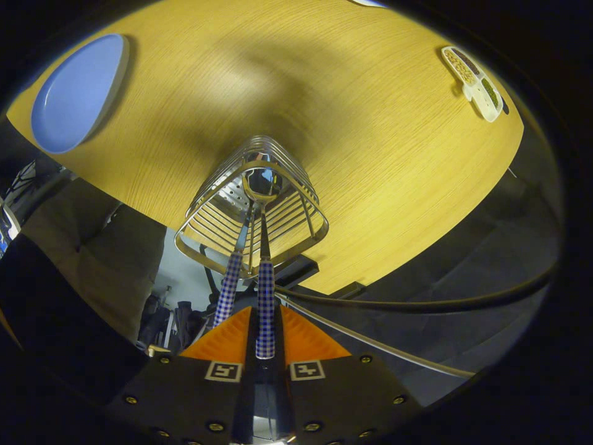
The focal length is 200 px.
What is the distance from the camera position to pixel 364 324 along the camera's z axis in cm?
72.7

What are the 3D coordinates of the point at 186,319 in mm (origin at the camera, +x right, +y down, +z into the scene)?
(-515, 539, 768)

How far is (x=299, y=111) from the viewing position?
0.167m

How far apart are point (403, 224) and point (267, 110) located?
0.255 m

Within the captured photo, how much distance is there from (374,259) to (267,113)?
308 mm

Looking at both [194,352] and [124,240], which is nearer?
[194,352]

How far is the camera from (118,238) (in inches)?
12.53

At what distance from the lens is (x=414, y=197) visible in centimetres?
24.8

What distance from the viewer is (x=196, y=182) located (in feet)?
0.681

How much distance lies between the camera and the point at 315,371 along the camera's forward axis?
5.7 cm

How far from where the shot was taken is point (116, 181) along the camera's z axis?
0.593ft

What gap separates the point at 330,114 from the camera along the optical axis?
0.558 feet

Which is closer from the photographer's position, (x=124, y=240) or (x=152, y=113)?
(x=152, y=113)

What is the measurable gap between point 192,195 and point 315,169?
148mm

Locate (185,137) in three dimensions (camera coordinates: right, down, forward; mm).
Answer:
(-109, -103, 168)

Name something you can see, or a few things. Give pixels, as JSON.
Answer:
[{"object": "wire holder", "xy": [214, 210]}]

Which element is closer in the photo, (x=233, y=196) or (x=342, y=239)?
(x=233, y=196)

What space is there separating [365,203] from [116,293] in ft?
1.508
